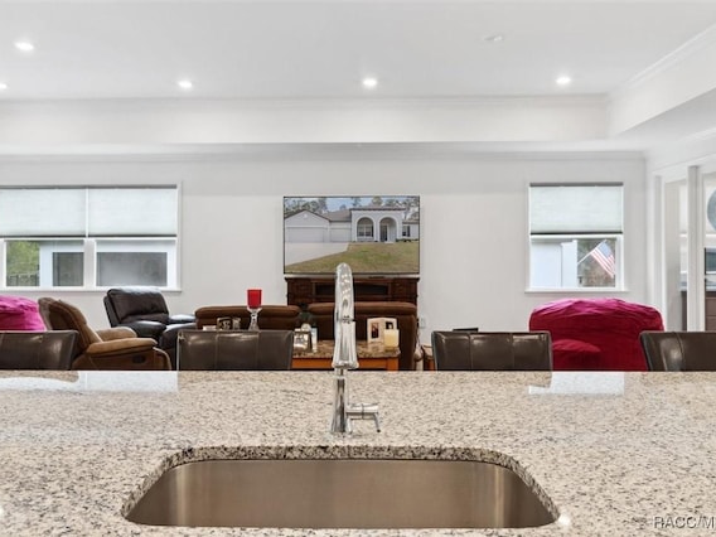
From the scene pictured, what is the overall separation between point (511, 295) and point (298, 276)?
2.54 m

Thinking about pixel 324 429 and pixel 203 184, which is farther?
pixel 203 184

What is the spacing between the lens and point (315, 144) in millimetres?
5908

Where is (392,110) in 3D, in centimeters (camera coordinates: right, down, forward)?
(36, -164, 576)

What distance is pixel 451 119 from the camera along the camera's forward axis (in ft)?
18.9

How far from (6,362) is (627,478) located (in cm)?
197

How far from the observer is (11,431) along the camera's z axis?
1022mm

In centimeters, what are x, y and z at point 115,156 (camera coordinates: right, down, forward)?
(-288, -132, 650)

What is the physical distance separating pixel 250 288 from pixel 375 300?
1489mm

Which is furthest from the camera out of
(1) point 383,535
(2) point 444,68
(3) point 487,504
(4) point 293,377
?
(2) point 444,68

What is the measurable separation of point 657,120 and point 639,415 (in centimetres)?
458

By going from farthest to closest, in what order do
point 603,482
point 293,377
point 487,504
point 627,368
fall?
1. point 627,368
2. point 293,377
3. point 487,504
4. point 603,482

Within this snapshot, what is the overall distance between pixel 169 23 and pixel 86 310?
4.11 meters

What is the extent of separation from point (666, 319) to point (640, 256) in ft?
2.73

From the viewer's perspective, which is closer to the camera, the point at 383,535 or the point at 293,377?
the point at 383,535

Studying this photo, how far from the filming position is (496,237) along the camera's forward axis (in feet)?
21.8

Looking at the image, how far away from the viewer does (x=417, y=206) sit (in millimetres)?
6494

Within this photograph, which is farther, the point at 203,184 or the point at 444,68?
the point at 203,184

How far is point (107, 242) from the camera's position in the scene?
675cm

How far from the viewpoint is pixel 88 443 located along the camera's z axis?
0.95 meters

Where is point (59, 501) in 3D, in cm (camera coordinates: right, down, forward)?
(-39, 31, 72)

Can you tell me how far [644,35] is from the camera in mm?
4138

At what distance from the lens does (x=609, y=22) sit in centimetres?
391
